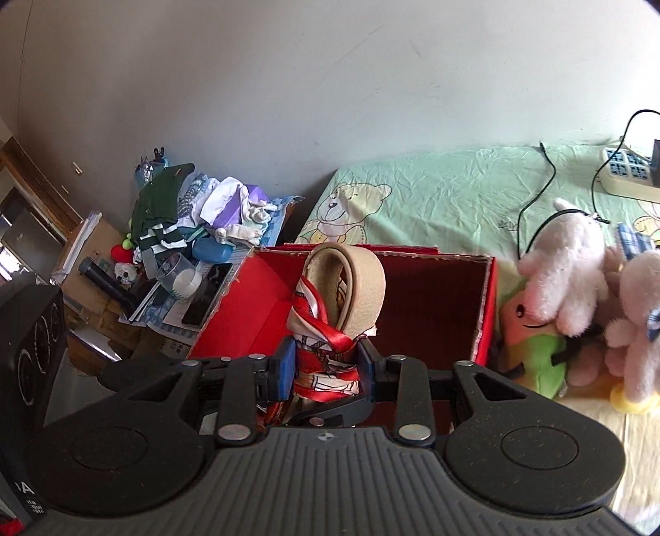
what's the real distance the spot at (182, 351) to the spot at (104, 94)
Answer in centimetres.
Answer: Around 123.3 cm.
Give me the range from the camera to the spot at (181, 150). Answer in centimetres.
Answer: Around 87.3 cm.
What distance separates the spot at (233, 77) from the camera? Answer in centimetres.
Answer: Around 60.0 cm.
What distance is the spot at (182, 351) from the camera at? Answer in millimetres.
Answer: Around 1400 mm.
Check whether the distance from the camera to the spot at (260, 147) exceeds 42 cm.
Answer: Yes.
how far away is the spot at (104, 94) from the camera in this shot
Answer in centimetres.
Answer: Around 74.5 cm.
